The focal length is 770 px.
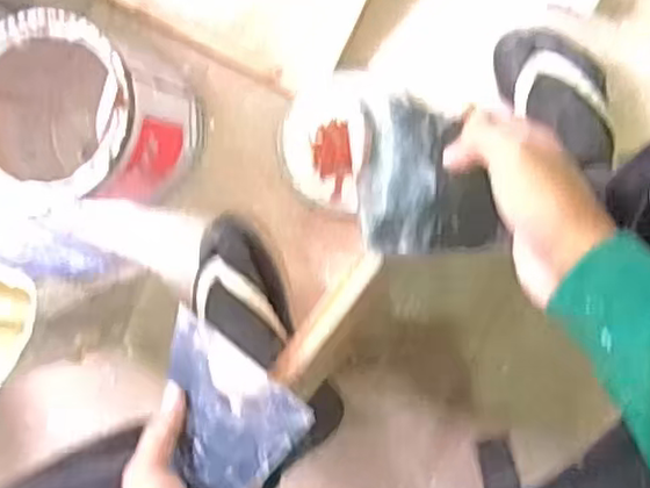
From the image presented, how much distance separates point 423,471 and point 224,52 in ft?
1.632

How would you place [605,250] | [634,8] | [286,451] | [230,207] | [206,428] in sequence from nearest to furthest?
[605,250] < [286,451] < [206,428] < [634,8] < [230,207]

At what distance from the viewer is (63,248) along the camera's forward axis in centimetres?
78.5

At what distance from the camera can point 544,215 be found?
395 mm

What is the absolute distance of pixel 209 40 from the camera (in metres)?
0.827

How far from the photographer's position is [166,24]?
0.840m

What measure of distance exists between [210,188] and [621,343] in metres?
0.577

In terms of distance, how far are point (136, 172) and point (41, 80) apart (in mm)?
167

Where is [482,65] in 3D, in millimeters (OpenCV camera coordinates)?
(167, -189, 803)

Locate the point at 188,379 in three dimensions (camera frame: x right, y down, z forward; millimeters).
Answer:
(-89, 88, 505)

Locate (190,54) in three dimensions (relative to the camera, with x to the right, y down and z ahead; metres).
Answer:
(-0.148, -0.210, 0.849)

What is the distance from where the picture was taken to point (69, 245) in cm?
79.8

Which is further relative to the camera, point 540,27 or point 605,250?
point 540,27

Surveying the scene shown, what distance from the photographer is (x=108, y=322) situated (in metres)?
0.821

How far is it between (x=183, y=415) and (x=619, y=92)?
53.7 centimetres

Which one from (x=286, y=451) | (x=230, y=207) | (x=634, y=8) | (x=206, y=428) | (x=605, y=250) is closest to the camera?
(x=605, y=250)

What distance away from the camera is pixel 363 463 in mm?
852

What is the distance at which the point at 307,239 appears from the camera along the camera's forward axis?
0.833 m

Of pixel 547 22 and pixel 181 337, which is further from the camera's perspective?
pixel 547 22

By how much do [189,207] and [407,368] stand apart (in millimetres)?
307

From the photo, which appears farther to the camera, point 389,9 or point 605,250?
point 389,9

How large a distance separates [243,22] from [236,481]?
52.3 centimetres

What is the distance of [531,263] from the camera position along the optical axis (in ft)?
1.353
